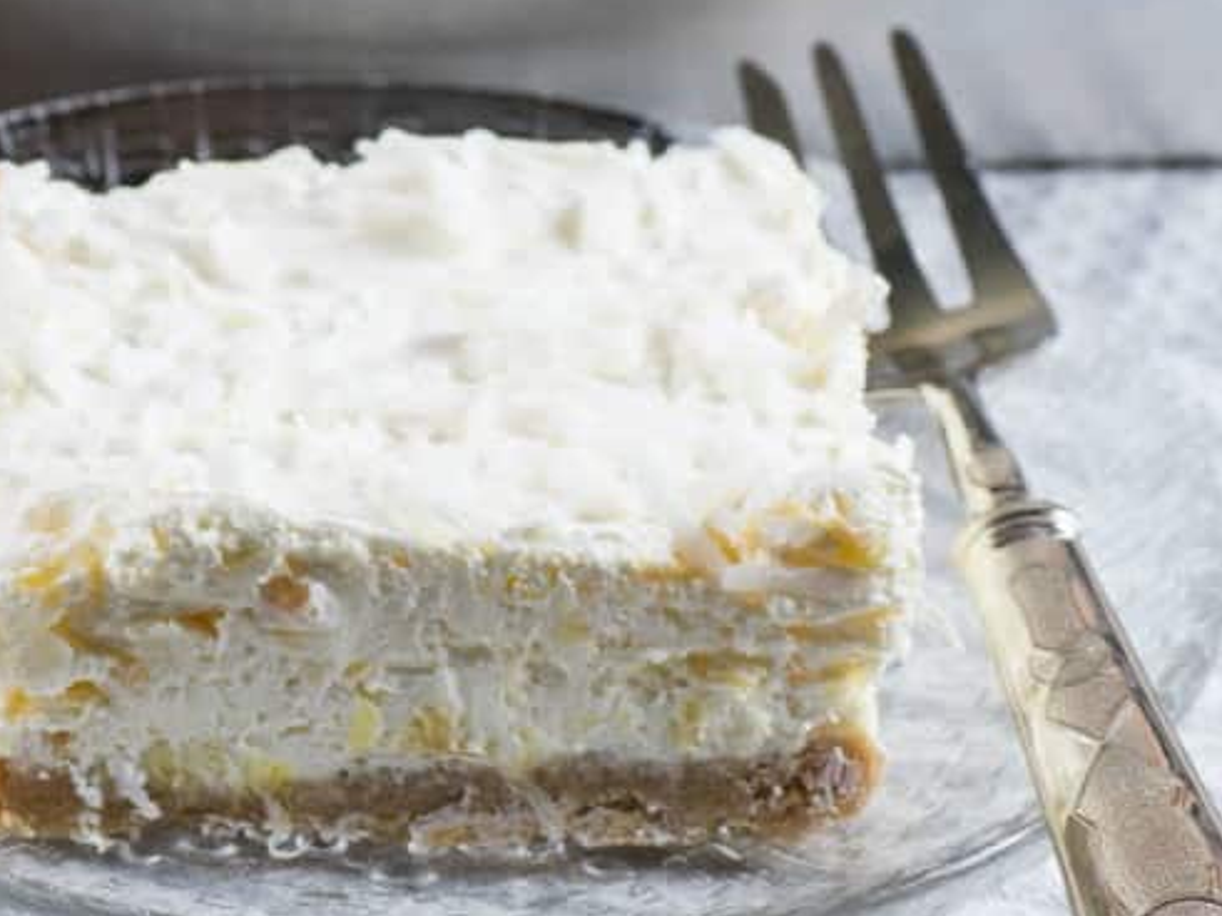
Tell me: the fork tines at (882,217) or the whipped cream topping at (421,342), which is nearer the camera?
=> the whipped cream topping
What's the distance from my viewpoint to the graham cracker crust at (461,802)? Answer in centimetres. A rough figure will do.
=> 38 cm
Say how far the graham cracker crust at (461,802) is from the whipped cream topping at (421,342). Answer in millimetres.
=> 41 mm
